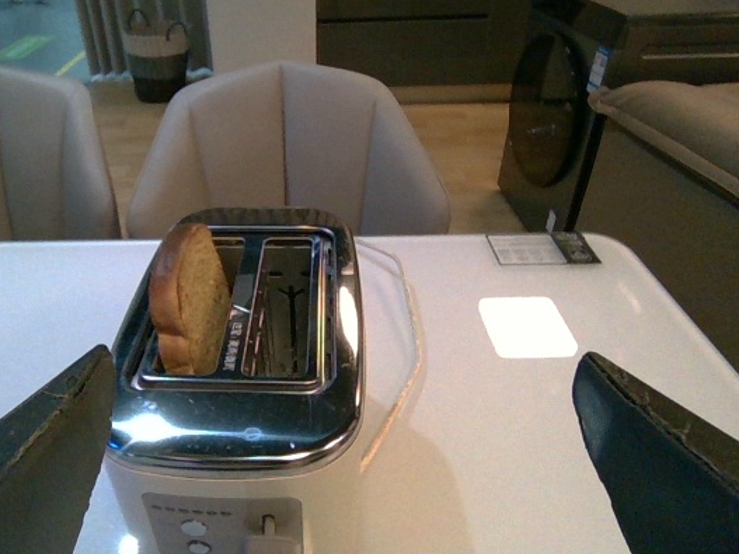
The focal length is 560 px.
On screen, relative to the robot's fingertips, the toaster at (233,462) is lower.
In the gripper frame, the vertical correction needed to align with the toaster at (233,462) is 15.7 centimetres down.
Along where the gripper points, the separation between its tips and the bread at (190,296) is 20.4 centimetres.
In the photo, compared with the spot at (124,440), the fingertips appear higher.
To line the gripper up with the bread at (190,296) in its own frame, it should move 7.4 centimetres to the left and 12.9 centimetres down.
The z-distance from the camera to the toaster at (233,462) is 27.0 centimetres.
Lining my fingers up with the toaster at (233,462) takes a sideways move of 3.9 centimetres to the left.
